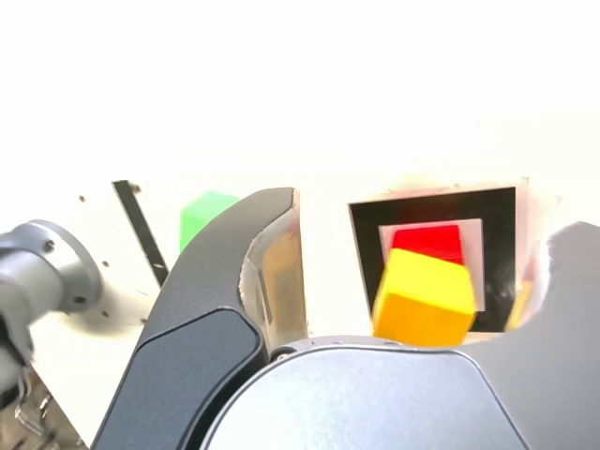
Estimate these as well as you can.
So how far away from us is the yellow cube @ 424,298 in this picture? Estimated at 0.163 metres.
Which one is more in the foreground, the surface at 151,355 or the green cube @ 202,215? The surface at 151,355 is nearer.
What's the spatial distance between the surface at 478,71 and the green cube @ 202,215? roughly 0.179 metres
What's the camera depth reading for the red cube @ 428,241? That's 0.217 metres.
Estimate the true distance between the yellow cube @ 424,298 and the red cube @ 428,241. Around 0.063 metres.
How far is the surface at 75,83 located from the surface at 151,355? I'd say 0.273 metres.
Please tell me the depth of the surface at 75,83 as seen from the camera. Depth: 0.266 metres.
